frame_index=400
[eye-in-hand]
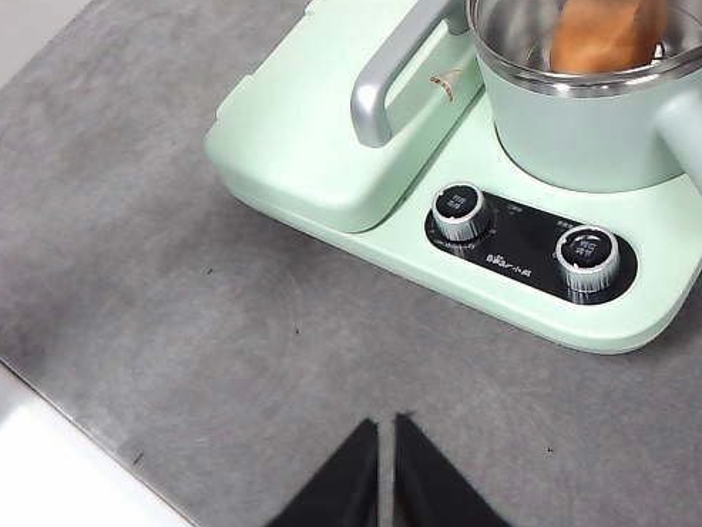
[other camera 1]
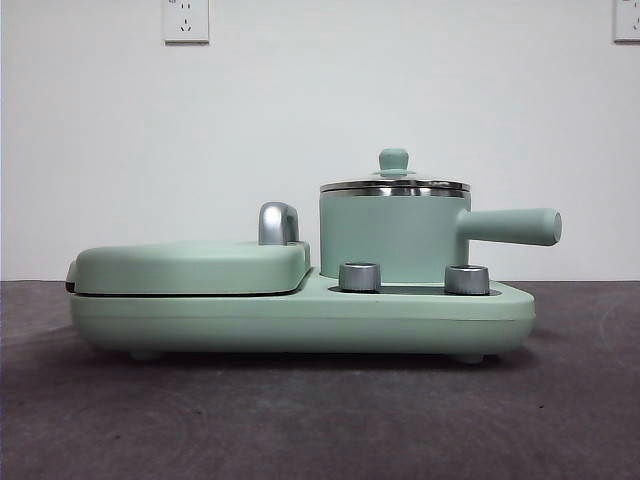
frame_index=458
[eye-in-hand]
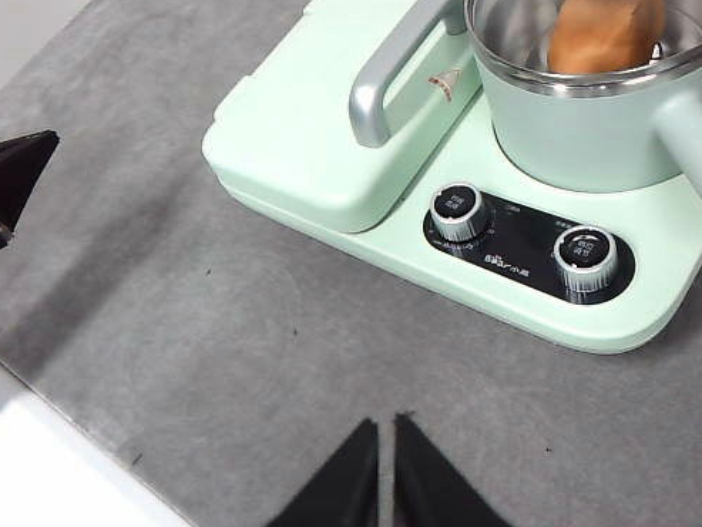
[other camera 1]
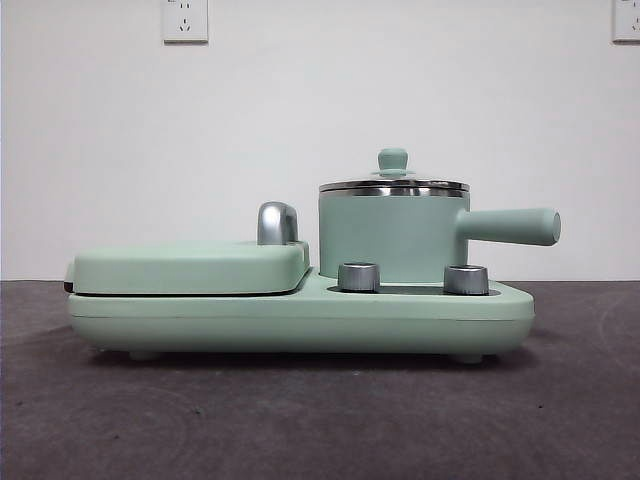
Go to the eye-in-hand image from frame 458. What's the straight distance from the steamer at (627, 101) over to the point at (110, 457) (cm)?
41.3
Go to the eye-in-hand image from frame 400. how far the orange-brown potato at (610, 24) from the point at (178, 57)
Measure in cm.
52.3
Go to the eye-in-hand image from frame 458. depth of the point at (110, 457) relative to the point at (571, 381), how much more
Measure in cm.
8.8
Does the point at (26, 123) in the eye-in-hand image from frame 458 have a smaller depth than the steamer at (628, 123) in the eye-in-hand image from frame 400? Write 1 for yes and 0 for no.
0
